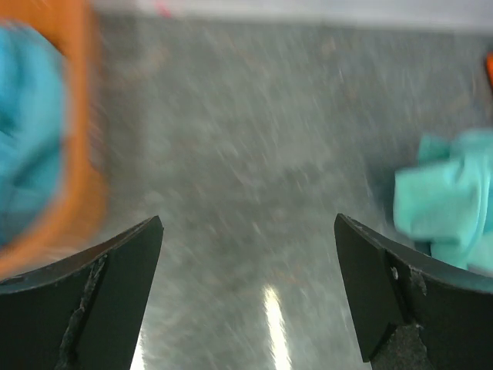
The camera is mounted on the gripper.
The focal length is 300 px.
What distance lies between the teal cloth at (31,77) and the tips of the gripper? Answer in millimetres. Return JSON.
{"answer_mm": 285}
